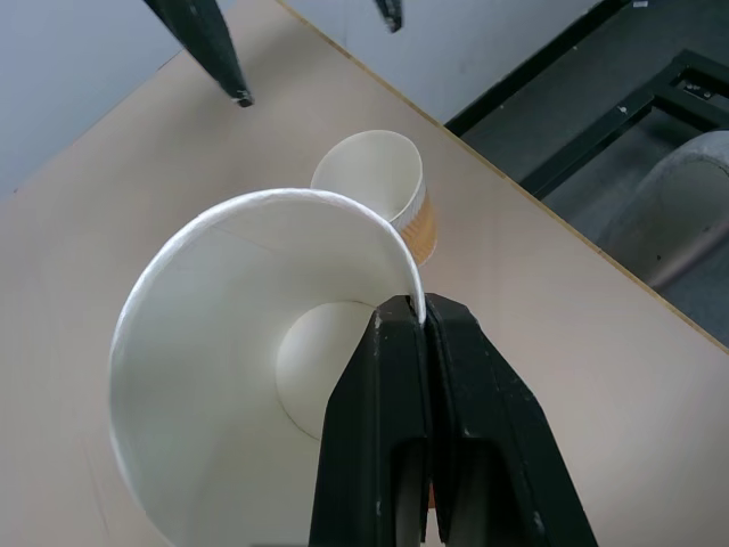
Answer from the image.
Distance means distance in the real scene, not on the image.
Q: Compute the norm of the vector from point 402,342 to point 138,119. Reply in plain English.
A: Roughly 0.524 metres in a straight line.
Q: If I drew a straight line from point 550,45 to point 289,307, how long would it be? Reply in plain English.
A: My estimate is 1.204 metres.
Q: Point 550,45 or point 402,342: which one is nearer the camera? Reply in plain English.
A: Point 402,342 is in front.
